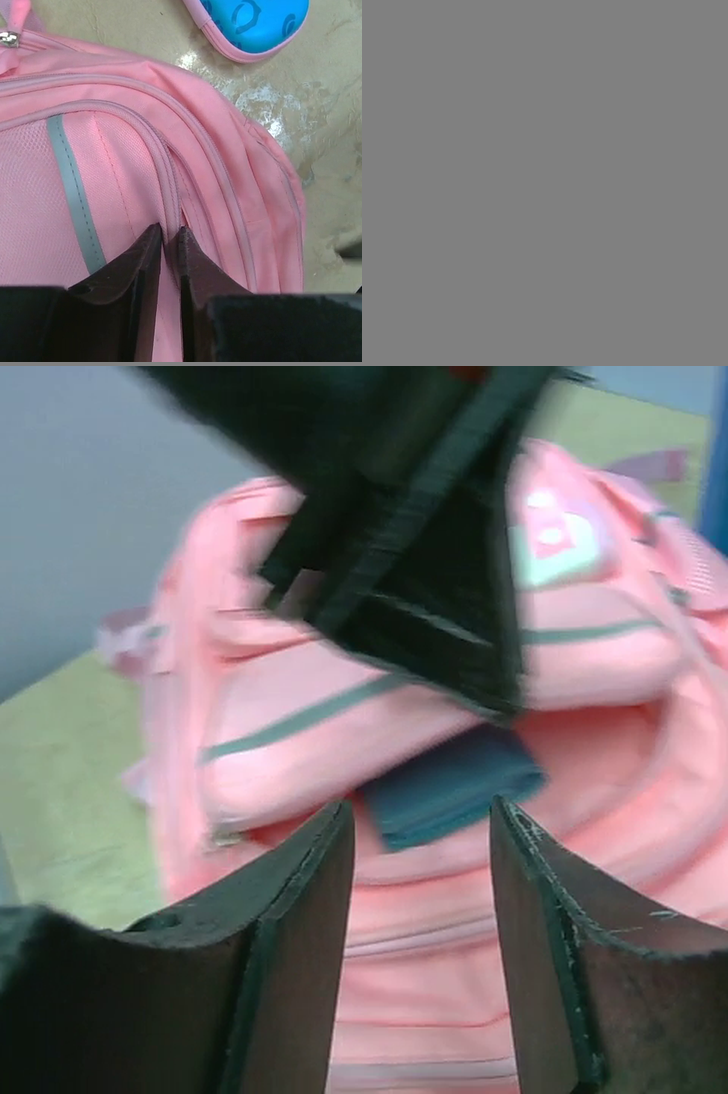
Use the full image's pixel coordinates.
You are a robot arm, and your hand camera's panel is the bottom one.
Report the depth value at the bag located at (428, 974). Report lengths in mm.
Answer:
Looks like 232 millimetres.
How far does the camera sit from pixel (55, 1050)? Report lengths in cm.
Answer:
3.8 centimetres from the camera.
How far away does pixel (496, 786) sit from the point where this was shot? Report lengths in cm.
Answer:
Somewhere near 23.7 centimetres.
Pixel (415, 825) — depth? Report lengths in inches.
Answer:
9.4 inches, roughly.
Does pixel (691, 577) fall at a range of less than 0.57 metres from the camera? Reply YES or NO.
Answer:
YES
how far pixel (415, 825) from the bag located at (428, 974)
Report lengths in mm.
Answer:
About 59 millimetres apart.
